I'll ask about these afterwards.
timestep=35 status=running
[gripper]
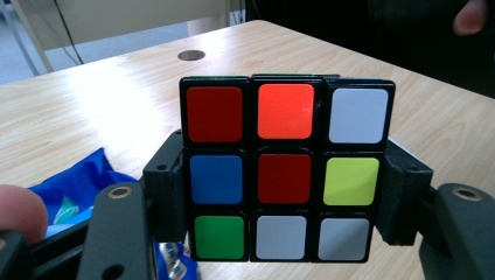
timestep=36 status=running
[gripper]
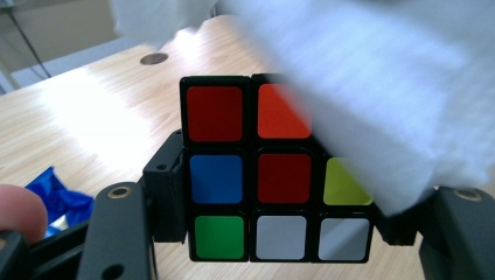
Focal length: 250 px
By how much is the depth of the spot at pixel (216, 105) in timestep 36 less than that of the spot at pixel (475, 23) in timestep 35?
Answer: 68 mm.
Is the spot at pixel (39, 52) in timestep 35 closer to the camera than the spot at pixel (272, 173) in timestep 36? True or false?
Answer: False.
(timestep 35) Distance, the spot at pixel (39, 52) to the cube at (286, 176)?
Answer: 1676 mm.
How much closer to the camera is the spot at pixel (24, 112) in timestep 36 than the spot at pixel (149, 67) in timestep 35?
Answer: 84 mm.
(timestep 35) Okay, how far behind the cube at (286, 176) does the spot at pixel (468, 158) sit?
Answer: 192 mm.
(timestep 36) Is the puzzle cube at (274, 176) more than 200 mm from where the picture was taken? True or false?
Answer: False.
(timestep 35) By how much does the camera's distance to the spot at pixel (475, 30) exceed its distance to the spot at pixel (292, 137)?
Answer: 70 mm.
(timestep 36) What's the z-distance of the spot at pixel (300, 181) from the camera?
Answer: 77 mm.
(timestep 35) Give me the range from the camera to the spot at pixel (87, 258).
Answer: 48 mm.
